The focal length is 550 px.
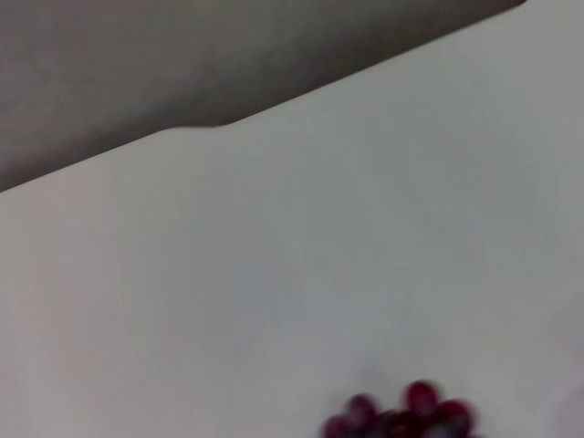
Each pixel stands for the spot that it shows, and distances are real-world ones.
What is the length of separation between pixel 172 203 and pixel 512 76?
0.30 m

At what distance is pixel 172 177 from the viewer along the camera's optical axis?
1.427ft

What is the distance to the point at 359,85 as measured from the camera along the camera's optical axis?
0.47 meters

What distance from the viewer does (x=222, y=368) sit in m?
0.34

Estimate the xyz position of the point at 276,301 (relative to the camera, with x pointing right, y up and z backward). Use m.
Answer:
(-0.006, -0.052, -0.360)

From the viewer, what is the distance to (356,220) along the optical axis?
0.39m

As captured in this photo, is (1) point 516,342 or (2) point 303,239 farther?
(2) point 303,239

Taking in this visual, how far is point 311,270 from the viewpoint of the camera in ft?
1.22

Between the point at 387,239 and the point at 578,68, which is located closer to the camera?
the point at 387,239

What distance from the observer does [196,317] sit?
1.181 ft

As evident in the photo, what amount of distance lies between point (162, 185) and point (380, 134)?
0.572ft

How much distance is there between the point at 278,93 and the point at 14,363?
0.30 metres

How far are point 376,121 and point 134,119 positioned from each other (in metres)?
0.20

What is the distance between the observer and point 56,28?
15.24 inches

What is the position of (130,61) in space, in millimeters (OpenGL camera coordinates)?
(-118, 122, -427)

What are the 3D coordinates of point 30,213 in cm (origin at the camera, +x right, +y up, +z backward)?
(-19.7, 0.6, -43.2)

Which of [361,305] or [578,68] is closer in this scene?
[361,305]

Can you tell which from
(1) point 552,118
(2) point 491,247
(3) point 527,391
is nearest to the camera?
(3) point 527,391

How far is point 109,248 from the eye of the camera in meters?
0.40

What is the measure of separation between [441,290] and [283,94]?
246 mm

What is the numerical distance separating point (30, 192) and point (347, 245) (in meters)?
0.26

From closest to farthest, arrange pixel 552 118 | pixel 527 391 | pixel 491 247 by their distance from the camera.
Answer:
pixel 527 391
pixel 491 247
pixel 552 118

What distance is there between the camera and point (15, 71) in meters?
0.40
